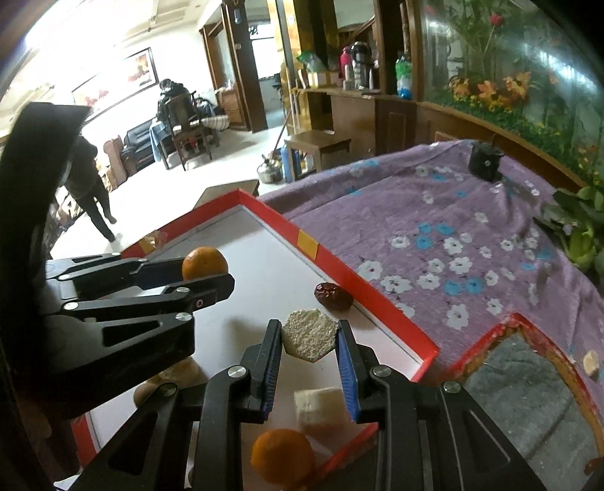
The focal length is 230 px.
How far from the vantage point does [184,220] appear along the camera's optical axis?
8.94 inches

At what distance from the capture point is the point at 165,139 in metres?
2.449

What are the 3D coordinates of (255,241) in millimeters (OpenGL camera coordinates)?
(-49, 26, -225)

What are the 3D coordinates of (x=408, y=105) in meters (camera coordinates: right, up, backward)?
(0.582, 0.910, -0.975)

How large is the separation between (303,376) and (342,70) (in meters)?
1.912

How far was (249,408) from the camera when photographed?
2.41 inches

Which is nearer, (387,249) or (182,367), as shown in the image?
(182,367)

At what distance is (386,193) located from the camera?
0.923ft

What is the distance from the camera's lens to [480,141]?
0.911 feet

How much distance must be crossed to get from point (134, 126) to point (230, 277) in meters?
4.726

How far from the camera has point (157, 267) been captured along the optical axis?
0.133m

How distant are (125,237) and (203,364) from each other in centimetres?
226.8

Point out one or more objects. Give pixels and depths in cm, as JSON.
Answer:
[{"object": "pale hexagonal chunk", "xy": [308, 338], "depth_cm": 10.7}, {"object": "white block", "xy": [319, 409], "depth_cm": 10.4}]

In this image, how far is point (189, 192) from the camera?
1.998 m

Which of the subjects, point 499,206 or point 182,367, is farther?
point 499,206

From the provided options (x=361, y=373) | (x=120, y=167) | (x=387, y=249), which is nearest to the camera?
(x=361, y=373)

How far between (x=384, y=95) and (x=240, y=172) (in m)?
1.547

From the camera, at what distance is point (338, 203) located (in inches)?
10.94
